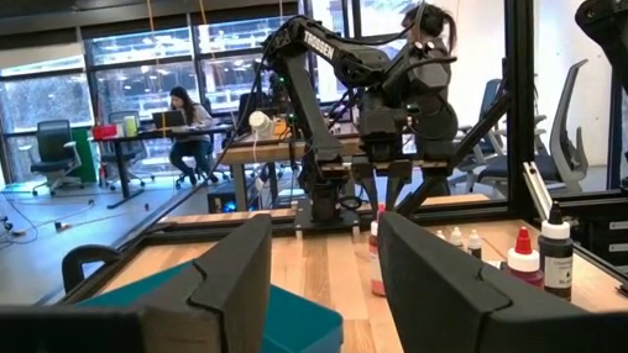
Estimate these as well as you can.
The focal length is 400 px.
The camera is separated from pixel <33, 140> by 455.3 cm.
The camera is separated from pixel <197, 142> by 415.7 cm.
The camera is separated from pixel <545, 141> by 228.1 cm.
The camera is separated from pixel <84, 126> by 456.5 cm.
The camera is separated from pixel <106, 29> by 435.8 cm.
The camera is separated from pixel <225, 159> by 214.0 cm.
